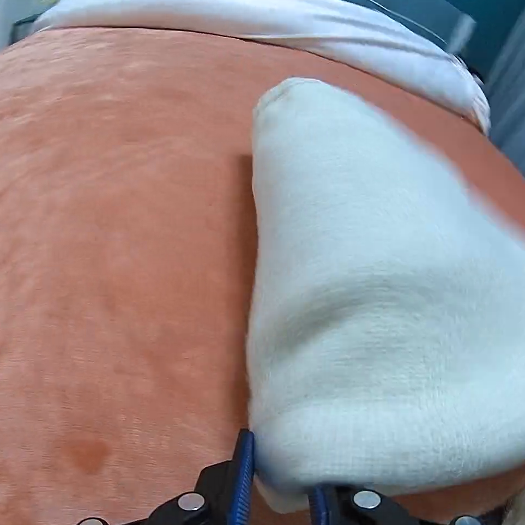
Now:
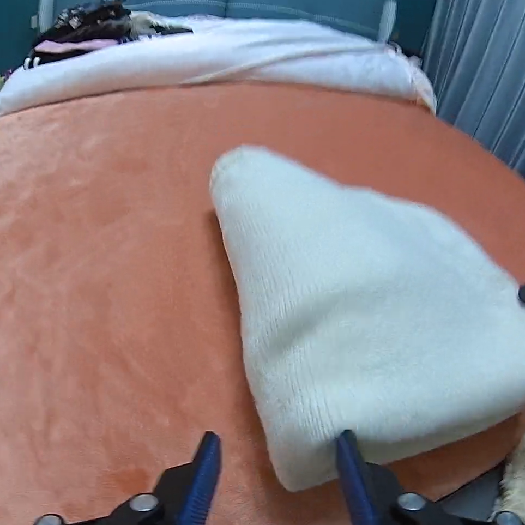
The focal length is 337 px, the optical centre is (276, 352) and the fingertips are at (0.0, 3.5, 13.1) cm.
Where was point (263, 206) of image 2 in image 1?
[309, 152]
